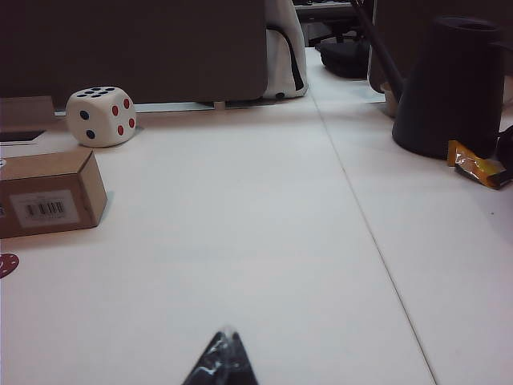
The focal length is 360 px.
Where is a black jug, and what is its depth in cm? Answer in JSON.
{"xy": [452, 89], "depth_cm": 47.2}
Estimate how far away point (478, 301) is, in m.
0.288
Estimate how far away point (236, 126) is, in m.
0.666
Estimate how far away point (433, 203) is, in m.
0.414
